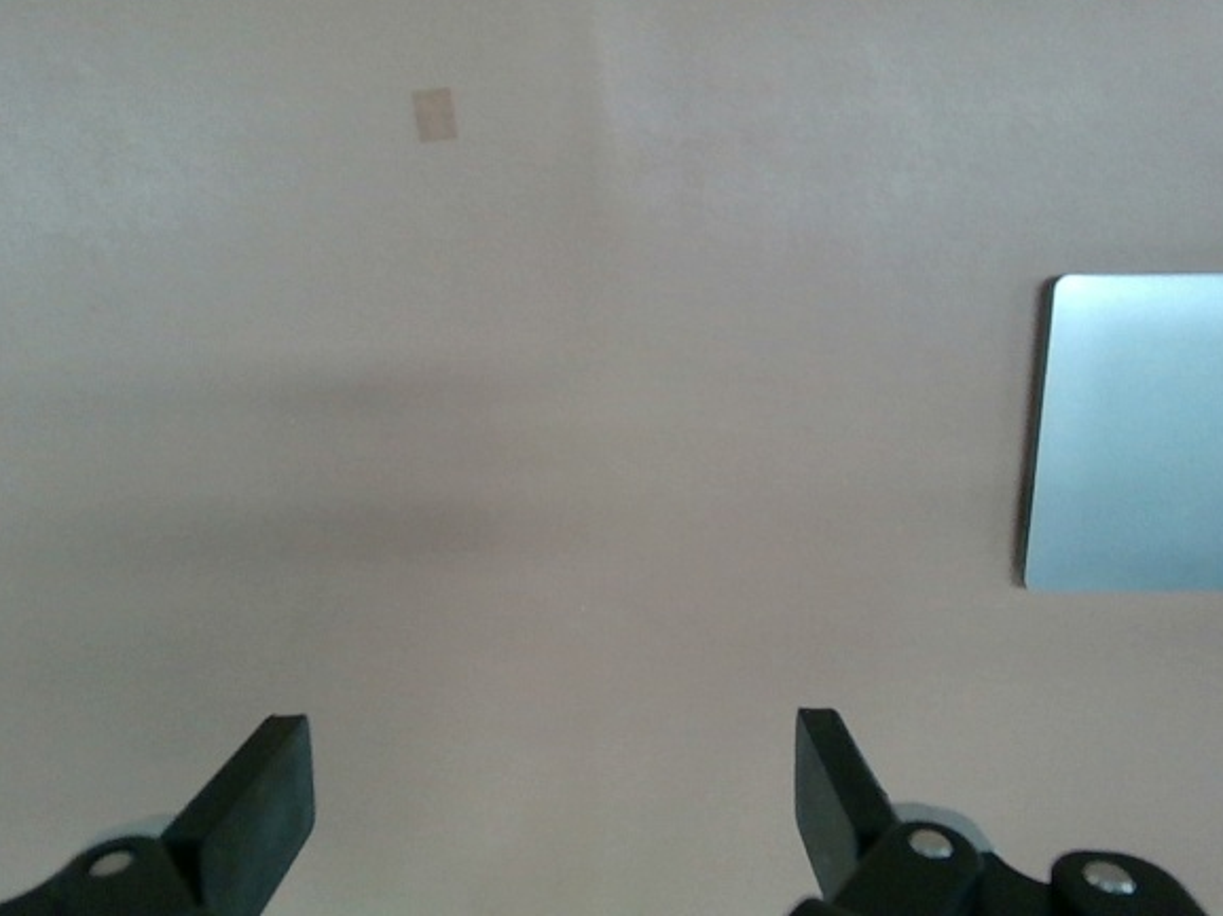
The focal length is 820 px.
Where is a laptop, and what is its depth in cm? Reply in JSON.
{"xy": [1156, 481], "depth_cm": 53.6}
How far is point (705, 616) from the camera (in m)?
0.561
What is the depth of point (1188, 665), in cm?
56.8
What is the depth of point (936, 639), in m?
0.564
